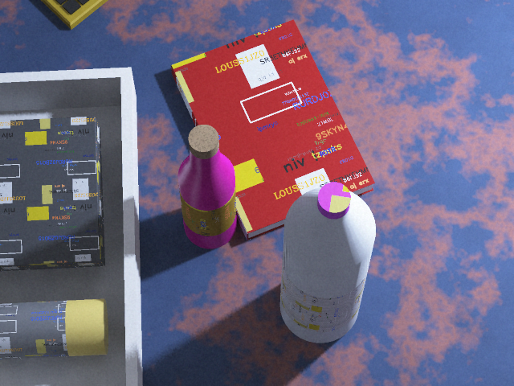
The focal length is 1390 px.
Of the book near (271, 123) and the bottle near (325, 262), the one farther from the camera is the book.
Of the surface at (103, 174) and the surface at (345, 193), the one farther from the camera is the surface at (103, 174).
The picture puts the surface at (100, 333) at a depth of 4.8 ft.
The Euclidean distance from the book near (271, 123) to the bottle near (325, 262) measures 1.1 ft.
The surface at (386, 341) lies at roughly 5.0 ft from the camera.
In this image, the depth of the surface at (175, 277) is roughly 5.1 ft.
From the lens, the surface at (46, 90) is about 5.2 ft away.
